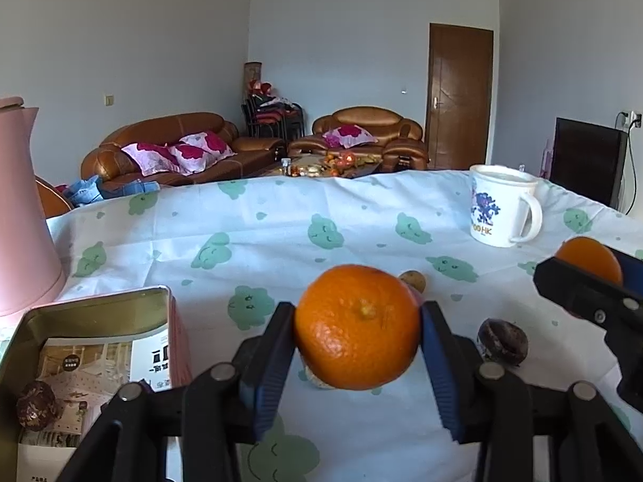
Q: Distance, the orange mandarin at [356, 325] to the cloth at [282, 237]?
A) 30 in B) 47 in C) 20 in D) 13 in
A: D
Q: Would the orange mandarin make it through a 0.96 in-wide passage?
A) No B) Yes
A: A
Q: Is the white mug or the orange mandarin the nearer one?
A) the white mug B) the orange mandarin
A: B
Q: What's the depth of the cloth in this frame?
A) 16 in B) 9 in
A: A
